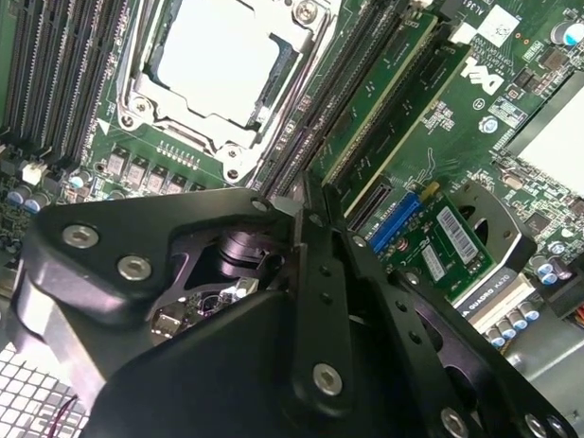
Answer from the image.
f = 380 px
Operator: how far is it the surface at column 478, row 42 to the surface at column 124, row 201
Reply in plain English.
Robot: The surface at column 124, row 201 lies at a distance from the surface at column 478, row 42 of about 15.3 centimeters.
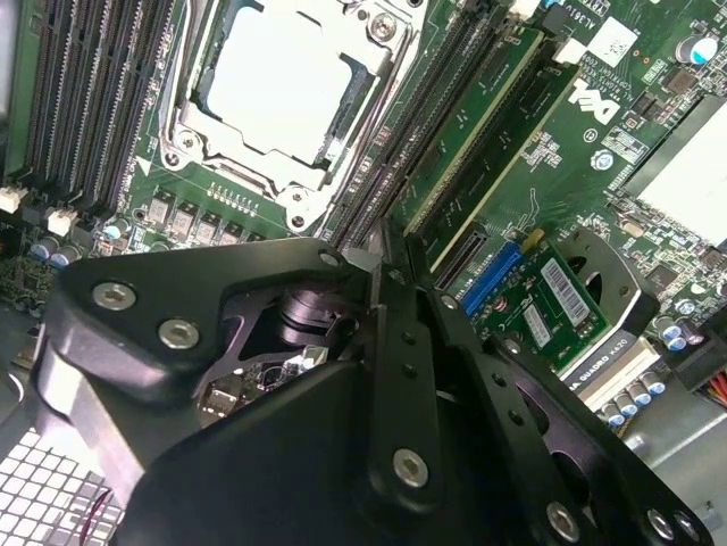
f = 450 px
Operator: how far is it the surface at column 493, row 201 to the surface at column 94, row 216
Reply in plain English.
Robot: The surface at column 94, row 216 lies at a distance from the surface at column 493, row 201 of about 16.3 centimeters.
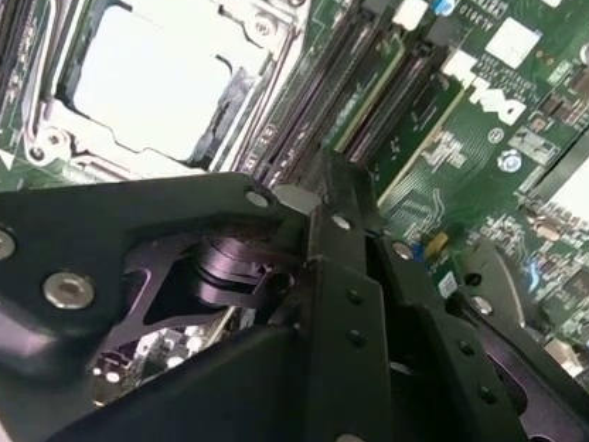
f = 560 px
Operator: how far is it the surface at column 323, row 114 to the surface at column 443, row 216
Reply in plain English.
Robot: The surface at column 443, row 216 lies at a distance from the surface at column 323, row 114 of about 6.2 centimeters.
